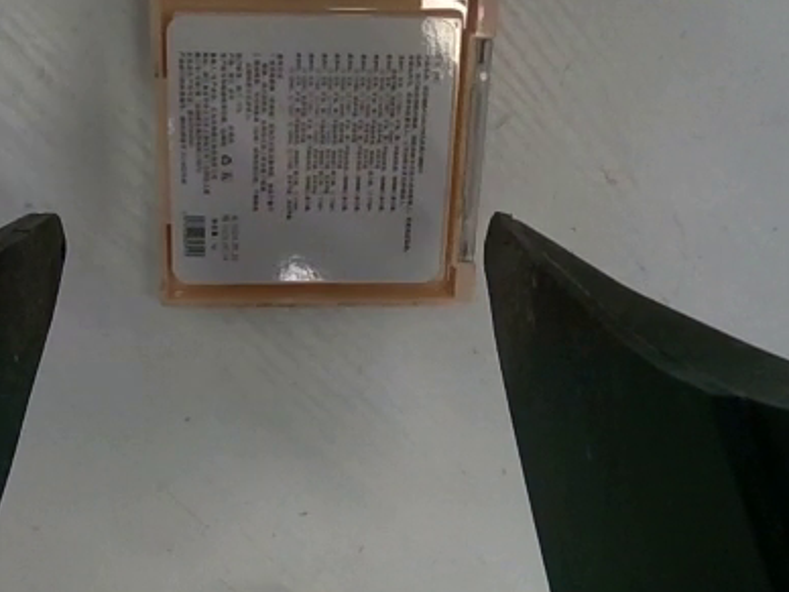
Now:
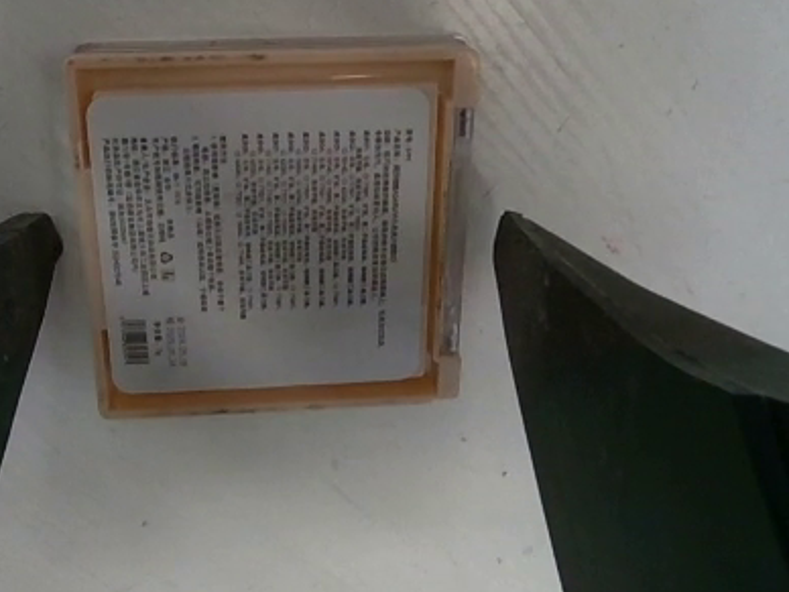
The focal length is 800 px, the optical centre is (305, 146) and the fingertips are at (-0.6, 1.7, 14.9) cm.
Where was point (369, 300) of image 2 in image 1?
[397, 207]
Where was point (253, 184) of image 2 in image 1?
[303, 97]
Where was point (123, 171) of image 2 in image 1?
[194, 82]
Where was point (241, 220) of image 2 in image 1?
[292, 129]
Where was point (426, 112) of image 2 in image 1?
[452, 41]
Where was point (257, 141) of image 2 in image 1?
[308, 60]
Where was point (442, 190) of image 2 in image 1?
[464, 110]
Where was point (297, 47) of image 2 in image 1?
out of view
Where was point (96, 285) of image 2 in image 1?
[164, 183]
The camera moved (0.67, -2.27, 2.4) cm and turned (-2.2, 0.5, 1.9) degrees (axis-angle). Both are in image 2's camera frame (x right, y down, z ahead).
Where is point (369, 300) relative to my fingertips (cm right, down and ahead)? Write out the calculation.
In image 1: (397, 207)
Lens distortion: small
Corrected for the turn = (397, 207) rotated by (2.2, -0.5, -1.9) degrees = (391, 173)
Parallax in y = 173 - 300 = -127 px
Pixels from centre = 173 - 146 = 27 px
Depth = (focal length × move down - pixels from centre × move ahead) / parallax = (800 × (-2.27) - 27 × 2.4) / (-127) = (-1816 - 64.8) / (-127) = -1880.8 / (-127) = 14.8 cm
Right of the camera = (x - centre x) × depth / focal length = (369 - 305) × 14.8 / 800 = 1.2 cm
Down from the camera = (y - centre y) × depth / focal length = (300 - 146) × 14.8 / 800 = 2.8 cm
From the fingertips = (right, down, depth) - fingertips = (1.2, 2.8, 14.8) - (-0.6, 1.7, 14.9) = (1.8, 1.1, -0.1) cm
If I closed now, would that point be between the fingertips? yes
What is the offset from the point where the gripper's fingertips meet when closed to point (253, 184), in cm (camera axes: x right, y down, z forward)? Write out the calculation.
In image 1: (303, 97)
Lens distortion: small
Corrected for the turn = (303, 97) rotated by (2.2, -0.5, -1.9) degrees = (294, 66)
Parallax in y = 66 - 184 = -118 px
Pixels from centre = 66 - 146 = -80 px
Depth = (focal length × move down - pixels from centre × move ahead) / parallax = (800 × (-2.27) - (-80) × 2.4) / (-118) = (-1816 - (-192)) / (-118) = -1624 / (-118) = 13.8 cm
Right of the camera = (x - centre x) × depth / focal length = (253 - 305) × 13.8 / 800 = -0.9 cm
Down from the camera = (y - centre y) × depth / focal length = (184 - 146) × 13.8 / 800 = 0.7 cm
From the fingertips = (right, down, depth) - fingertips = (-0.9, 0.7, 13.8) - (-0.6, 1.7, 14.9) = (-0.3, -1.0, -1.1) cm
If I closed now, would that point be between the fingertips? maybe
